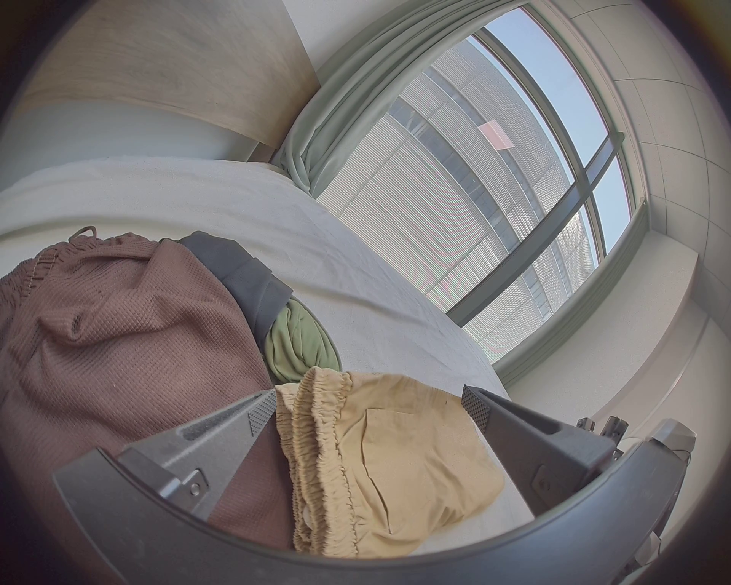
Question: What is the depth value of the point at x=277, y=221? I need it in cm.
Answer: 44.8 cm.

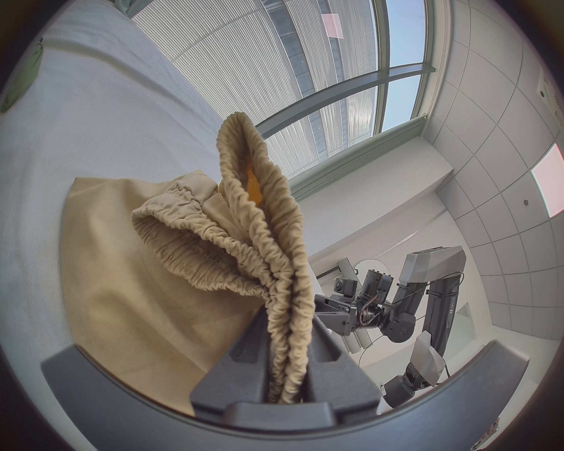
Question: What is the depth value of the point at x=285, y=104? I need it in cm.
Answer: 111.6 cm.

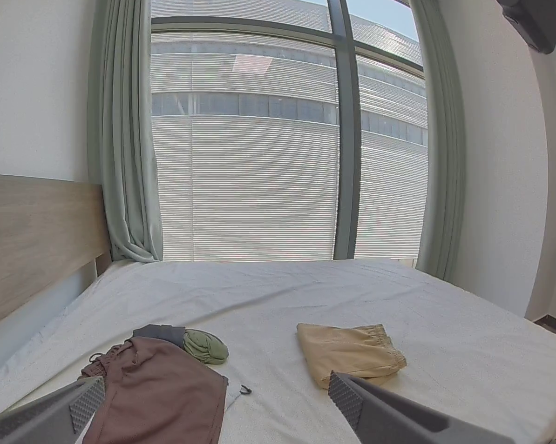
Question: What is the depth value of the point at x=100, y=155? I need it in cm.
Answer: 107.5 cm.

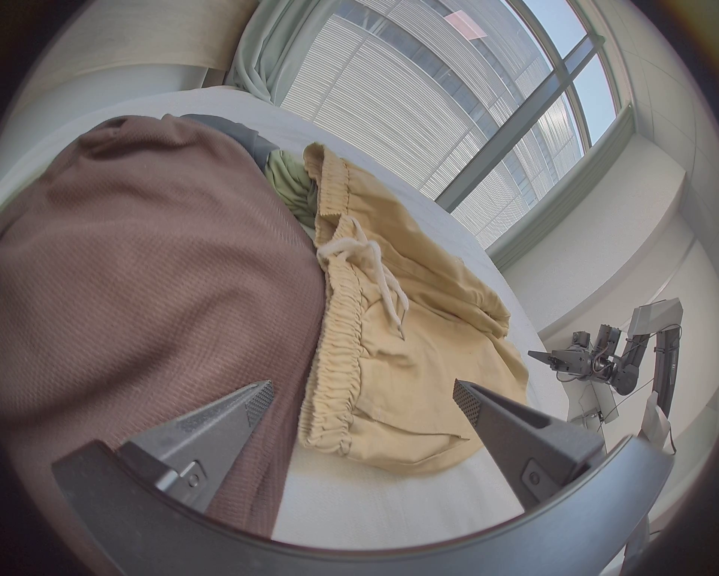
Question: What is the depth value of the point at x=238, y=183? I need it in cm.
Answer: 13.5 cm.

